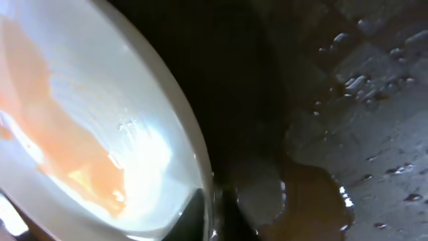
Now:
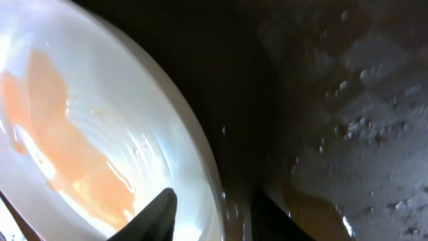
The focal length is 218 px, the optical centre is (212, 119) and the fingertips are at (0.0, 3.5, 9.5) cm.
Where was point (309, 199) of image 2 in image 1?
[305, 170]
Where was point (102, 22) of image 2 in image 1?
out of view
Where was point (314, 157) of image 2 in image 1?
[308, 123]
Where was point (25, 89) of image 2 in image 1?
[5, 66]
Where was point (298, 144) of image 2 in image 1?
[291, 109]
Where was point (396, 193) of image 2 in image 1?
[397, 158]
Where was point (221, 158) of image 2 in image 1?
[211, 128]
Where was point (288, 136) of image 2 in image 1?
[280, 100]
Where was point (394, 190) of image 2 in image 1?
[395, 154]
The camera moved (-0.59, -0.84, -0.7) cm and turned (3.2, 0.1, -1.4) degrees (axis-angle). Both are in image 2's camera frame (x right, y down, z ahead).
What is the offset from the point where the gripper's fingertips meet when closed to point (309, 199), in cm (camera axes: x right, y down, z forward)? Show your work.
Match in image 1: (305, 170)
Lens distortion: small
Corrected for the turn = (305, 170) rotated by (-3.2, -0.1, 1.4) degrees = (305, 185)
Disparity in y = 185 − 199 = -14 px
Pixels from centre = 185 − 119 = 66 px
Depth = (focal length × move down − pixels from centre × move ahead) / disparity = (218 × (-0.84) − 66 × (-0.7)) / (-14) = (-183.12 − (-46.2)) / (-14) = -136.92 / (-14) = 9.8 cm
Right of the camera = (x − centre x) × depth / focal length = (309 − 212) × 9.8 / 218 = 4.4 cm
Down from the camera = (y − centre y) × depth / focal length = (199 − 119) × 9.8 / 218 = 3.6 cm
Offset = (right, down, depth) − fingertips = (4.4, 3.6, 9.8) − (0.0, 3.5, 9.5) = (4.4, 0.1, 0.3) cm
Between the fingers? maybe
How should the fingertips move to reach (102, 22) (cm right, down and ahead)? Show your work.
Match in image 1: out of view, so can't triangulate
Estimated depth ≈ 10.1 cm
Right of the camera = (x − centre x) × depth / focal length = (102 − 212) × 10.1 / 218 = -5.1 cm
Down from the camera = (y − centre y) × depth / focal length = (22 − 119) × 10.1 / 218 = -4.5 cm
Offset = (right, down, depth) − fingertips = (-5.1, -4.5, 10.1) − (0.0, 3.5, 9.5) = (-5.1, -8.0, 0.6) cm
Between the fingers? no
